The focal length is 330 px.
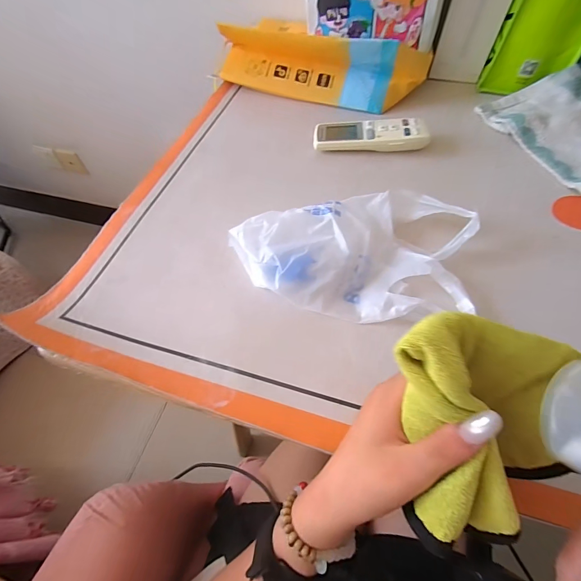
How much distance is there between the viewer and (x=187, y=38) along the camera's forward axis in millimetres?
1546

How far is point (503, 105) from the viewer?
49.1 centimetres

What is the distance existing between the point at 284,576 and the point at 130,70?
183.4 centimetres

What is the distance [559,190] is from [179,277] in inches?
17.93

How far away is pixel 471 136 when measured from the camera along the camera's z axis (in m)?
0.448

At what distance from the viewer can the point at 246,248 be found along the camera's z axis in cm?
33.8

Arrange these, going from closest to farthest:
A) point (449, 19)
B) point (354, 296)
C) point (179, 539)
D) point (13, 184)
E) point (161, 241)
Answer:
point (354, 296)
point (161, 241)
point (179, 539)
point (449, 19)
point (13, 184)

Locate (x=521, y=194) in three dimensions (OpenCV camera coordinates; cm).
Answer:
(27.5, -11.5, 39.0)

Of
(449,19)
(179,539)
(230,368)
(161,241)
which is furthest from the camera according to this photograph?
(449,19)

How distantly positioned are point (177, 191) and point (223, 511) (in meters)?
0.444

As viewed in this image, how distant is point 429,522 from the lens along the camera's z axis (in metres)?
0.172

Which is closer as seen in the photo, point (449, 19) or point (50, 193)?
point (449, 19)

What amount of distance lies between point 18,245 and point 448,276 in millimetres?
1788

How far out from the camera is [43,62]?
4.205ft

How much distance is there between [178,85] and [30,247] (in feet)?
3.418

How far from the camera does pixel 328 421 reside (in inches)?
10.35

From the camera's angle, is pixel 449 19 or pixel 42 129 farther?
pixel 42 129

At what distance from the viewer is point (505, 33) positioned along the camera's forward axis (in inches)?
18.56

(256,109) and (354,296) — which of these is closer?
(354,296)

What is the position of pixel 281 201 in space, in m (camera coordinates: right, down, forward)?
(-0.011, -0.115, 0.422)

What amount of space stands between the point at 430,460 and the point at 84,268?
367mm

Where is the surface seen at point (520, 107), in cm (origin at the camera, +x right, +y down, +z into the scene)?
(33.4, -26.6, 47.5)

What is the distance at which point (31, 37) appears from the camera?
1.231m
